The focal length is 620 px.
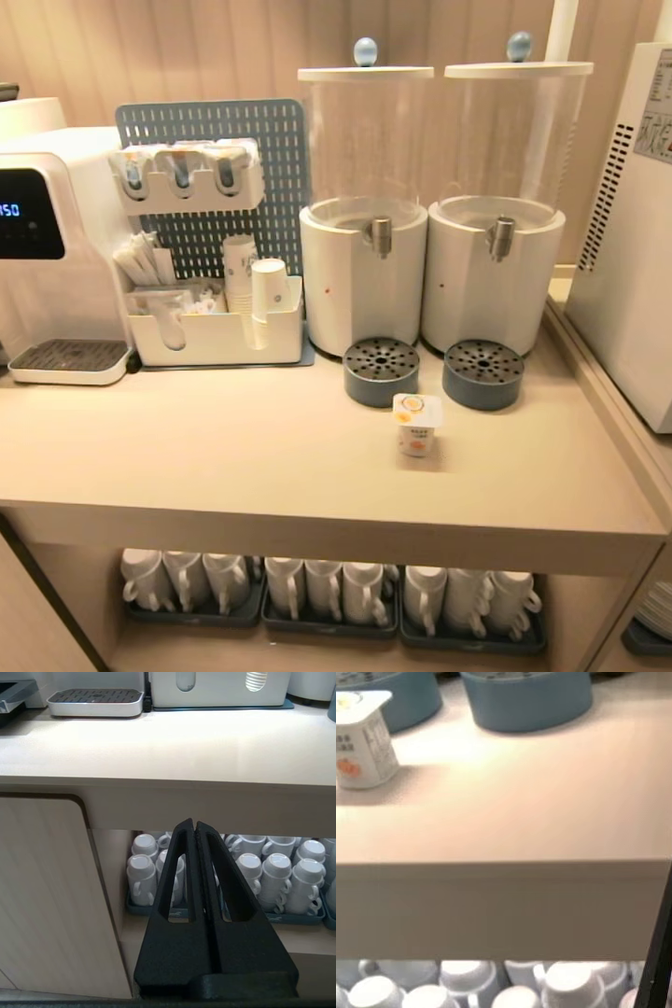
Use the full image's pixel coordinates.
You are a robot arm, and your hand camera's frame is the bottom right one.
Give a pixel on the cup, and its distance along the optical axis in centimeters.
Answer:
[349,739], 53.1 centimeters

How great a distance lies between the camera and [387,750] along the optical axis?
0.557 metres

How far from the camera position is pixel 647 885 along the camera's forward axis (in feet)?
1.331

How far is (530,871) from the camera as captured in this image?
16.70 inches

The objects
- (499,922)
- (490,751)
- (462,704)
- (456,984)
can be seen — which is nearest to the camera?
(499,922)

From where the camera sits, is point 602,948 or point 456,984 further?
point 456,984

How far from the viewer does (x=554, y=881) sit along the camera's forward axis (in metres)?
0.424

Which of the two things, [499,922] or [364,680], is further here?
[364,680]

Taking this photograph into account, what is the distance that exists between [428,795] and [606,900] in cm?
17.5

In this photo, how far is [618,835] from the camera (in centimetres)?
42.2

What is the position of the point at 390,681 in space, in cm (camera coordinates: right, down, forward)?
(-9.6, -14.2, 62.4)

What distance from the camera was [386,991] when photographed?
2.687ft

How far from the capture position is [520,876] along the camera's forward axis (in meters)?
0.430

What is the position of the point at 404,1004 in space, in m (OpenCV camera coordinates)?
(-0.114, 0.198, 0.790)

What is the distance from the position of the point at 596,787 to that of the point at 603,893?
0.098 m

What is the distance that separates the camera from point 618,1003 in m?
0.710

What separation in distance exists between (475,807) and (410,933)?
10.5 cm

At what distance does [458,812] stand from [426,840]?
3.7 cm
